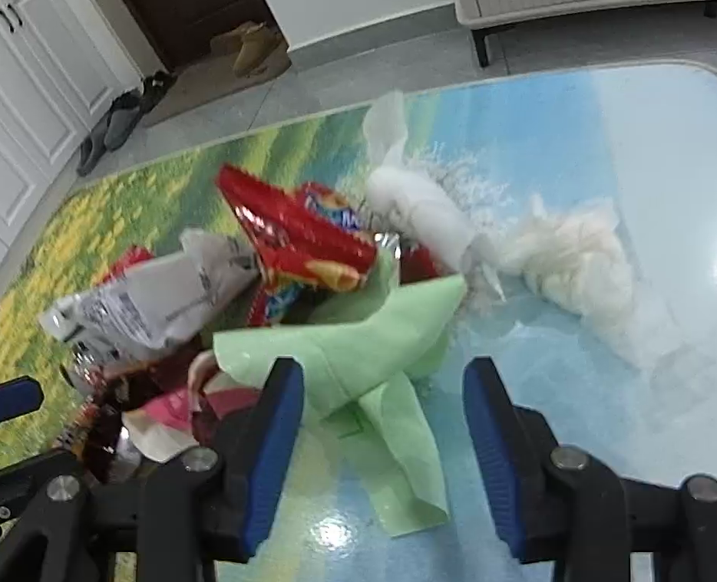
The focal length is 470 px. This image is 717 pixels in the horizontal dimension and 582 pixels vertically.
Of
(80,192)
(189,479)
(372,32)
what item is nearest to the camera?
(189,479)

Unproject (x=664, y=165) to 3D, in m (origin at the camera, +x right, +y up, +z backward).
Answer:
(0.131, 0.051, -0.166)

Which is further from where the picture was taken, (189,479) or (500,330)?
(500,330)

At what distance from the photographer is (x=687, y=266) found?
139mm

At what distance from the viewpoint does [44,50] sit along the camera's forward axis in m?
1.56

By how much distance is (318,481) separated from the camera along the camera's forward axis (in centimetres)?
15.3

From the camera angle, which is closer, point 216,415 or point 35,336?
point 216,415

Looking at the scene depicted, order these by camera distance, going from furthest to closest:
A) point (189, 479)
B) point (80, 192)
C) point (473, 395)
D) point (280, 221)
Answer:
point (80, 192) → point (280, 221) → point (473, 395) → point (189, 479)

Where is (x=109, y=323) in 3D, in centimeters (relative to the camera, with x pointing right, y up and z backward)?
(-10.7, -1.6, -18.3)

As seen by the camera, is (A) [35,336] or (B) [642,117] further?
(A) [35,336]

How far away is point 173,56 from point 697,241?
2.54 meters

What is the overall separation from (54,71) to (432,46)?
1.68 meters

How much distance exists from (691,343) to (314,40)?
60.92 inches

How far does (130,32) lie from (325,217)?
2408mm

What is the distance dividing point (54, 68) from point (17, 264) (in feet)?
2.95

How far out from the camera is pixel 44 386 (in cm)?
25.0

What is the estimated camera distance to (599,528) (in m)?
0.06

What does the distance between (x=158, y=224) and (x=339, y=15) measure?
51.42 inches

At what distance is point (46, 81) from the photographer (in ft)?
5.25

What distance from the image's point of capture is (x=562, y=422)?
0.432ft

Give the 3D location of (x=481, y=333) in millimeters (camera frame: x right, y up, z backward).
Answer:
(43, -15, -161)

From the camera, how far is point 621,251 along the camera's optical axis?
0.458 feet

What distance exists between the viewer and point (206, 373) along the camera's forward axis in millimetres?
158
